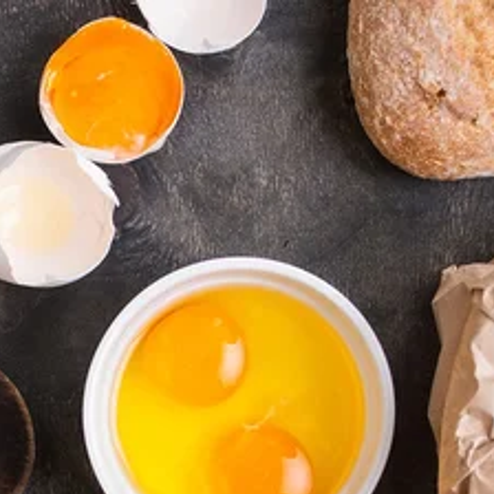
[request] What's the depth of the white ceramic ramekin in this frame?
[reply] 54.5cm.
[request] Report the depth value at the broken eggshell piece located at (34, 215).
[reply] 55.0cm.
[request] Quick one: depth of the surface at (179, 9)?
[reply] 55.6cm.
[request] How far does the surface at (62, 34) lie from the point of view of this shot?
[reply] 56.7cm.
[request] depth of the surface at (422, 69)
[reply] 52.8cm.
[request] Along the viewing direction, how far away is the surface at (192, 309)?
[reply] 54.4cm.
